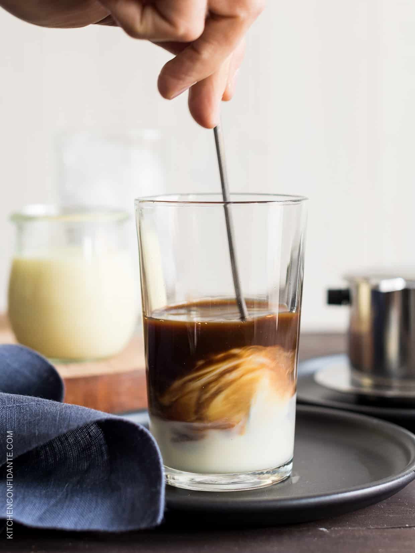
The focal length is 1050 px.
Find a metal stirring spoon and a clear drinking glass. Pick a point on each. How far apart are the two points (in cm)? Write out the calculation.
Metal stirring spoon: pixel (228, 220), depth: about 40.9 cm
Clear drinking glass: pixel (211, 336), depth: about 40.9 cm
Gap across the image: about 4.5 cm
Depth gap = 40.9 - 40.9 = 0.0 cm
Straight-line distance = sqrt(gap across the image^2 + depth gap^2) = sqrt(4.5^2 + 0.0^2) = 4.5 cm
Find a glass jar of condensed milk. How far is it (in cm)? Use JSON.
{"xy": [72, 282], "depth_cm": 62.1}
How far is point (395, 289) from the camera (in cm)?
59.0
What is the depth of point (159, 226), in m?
0.419
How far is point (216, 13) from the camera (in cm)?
38.3
